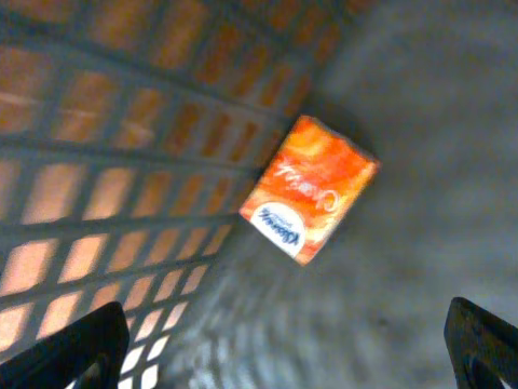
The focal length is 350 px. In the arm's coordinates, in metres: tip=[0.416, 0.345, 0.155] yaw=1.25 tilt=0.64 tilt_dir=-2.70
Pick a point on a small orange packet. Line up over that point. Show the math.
Small orange packet: pixel (321, 172)
Where the gripper would land: (387, 249)
Error right in the image ≈ -0.033 m
Error up in the image ≈ 0.046 m
Image right, in the arm's axes = (cos(yaw), sin(yaw)) = (cos(1.25), sin(1.25)) = (0.315, 0.949)
Image up, in the arm's axes = (-sin(yaw), cos(yaw)) = (-0.949, 0.315)
Move = error right × image right + error up × image up = -0.033 × (0.315, 0.949) + 0.046 × (-0.949, 0.315) = (-0.054, -0.017) m
New position = tip + move = (0.416, 0.345) + (-0.054, -0.017) = (0.362, 0.328) m
Length of the move = √((-0.054)² + (-0.017)²) = 0.057 m
Lined up before the move (within 0.02 m)? 0.057 ≥ 0.02, so no
